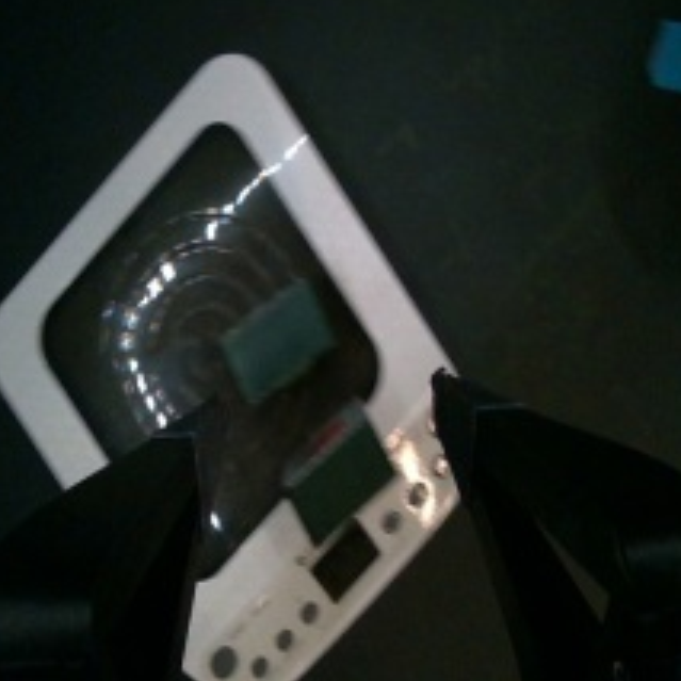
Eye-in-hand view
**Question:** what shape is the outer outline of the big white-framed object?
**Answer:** rounded rectangle

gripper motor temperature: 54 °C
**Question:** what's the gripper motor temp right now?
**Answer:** The gripper motor is at 54 °C.

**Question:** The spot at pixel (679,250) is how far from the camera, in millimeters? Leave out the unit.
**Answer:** 245

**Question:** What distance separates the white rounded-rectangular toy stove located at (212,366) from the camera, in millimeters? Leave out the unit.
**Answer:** 230

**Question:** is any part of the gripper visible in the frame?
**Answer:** yes, both jaws

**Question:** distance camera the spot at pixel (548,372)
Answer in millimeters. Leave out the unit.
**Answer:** 244

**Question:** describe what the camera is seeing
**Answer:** A dim, blurry view past two black gripper jaws of a white-framed panel with a dark glossy center and a row of round dots, with greenish blocks on it and a bit of blue at the top right.

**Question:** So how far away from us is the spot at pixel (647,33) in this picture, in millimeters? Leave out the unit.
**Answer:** 238

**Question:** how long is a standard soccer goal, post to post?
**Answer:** 7.32 m (8 yards)

